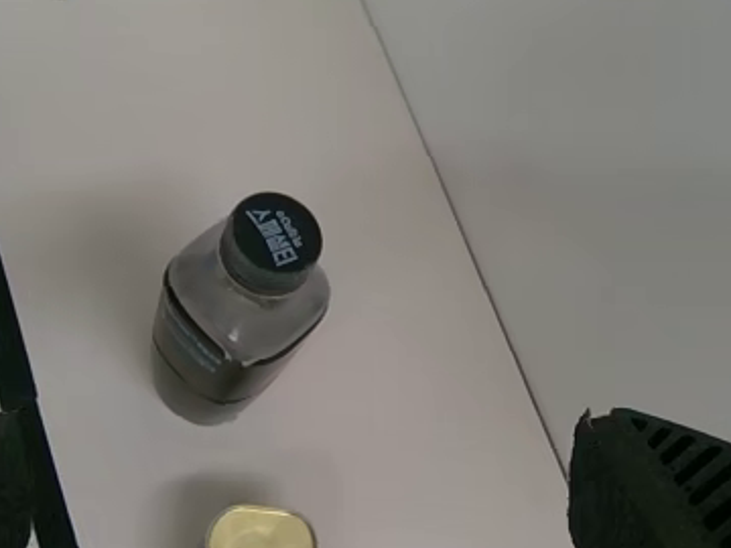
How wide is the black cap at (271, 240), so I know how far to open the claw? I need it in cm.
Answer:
About 3.8 cm across.
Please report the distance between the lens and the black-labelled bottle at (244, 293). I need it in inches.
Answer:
Roughly 13.1 in from the viewpoint.
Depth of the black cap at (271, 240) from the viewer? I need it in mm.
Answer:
I'd estimate 321 mm.
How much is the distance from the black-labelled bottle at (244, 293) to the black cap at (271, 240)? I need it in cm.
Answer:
Straight line: 2.6 cm.
